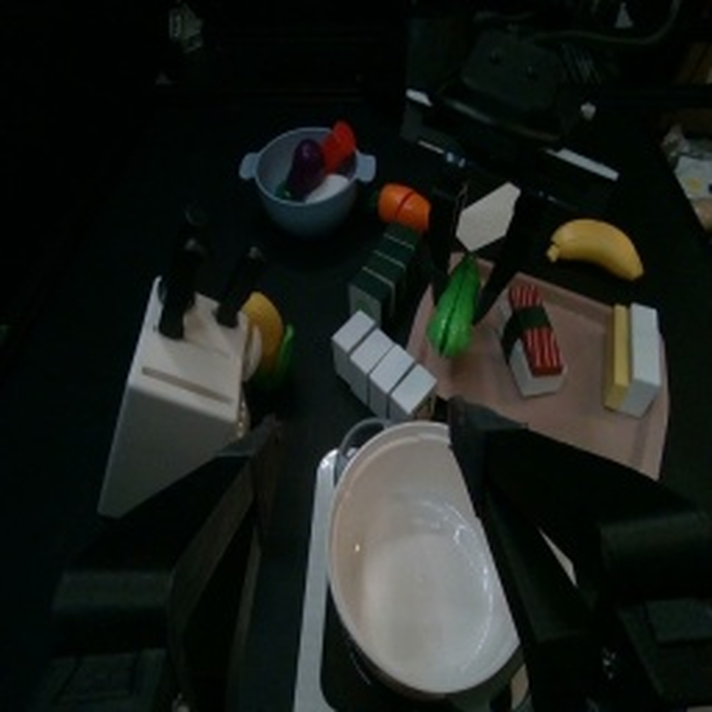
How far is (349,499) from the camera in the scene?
10.79 inches

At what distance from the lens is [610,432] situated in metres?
0.372

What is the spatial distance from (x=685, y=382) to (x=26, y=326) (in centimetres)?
65.3

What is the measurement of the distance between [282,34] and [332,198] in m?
0.445

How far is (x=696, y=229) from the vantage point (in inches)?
19.57

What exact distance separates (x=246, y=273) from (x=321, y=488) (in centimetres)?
15.1

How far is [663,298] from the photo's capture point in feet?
1.469

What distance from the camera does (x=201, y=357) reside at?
27.5cm

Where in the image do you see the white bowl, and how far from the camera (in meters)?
[418,557], 0.287 meters

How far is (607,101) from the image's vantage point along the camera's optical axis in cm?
63.5

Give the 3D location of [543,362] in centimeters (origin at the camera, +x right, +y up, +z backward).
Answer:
(15.6, -0.2, -36.4)

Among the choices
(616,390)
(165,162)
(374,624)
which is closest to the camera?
(374,624)

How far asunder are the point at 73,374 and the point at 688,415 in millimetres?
572

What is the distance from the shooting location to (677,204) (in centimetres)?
52.0

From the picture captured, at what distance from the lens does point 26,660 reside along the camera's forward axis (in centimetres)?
30.3

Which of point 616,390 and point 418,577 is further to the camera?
point 616,390

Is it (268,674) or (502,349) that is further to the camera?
(502,349)

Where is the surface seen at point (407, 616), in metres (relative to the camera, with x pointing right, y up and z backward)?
(0.031, -0.119, -0.268)
